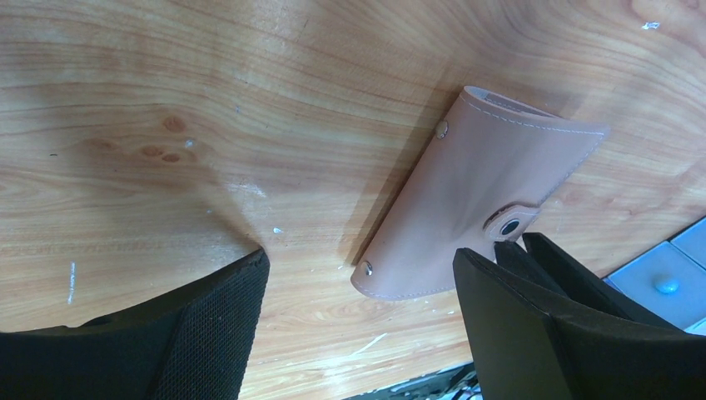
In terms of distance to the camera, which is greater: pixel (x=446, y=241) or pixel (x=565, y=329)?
Pixel (x=446, y=241) sits farther back.

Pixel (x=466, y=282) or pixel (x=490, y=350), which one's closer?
Pixel (x=490, y=350) is closer.

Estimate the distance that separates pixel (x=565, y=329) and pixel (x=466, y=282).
I get 5.9 cm.

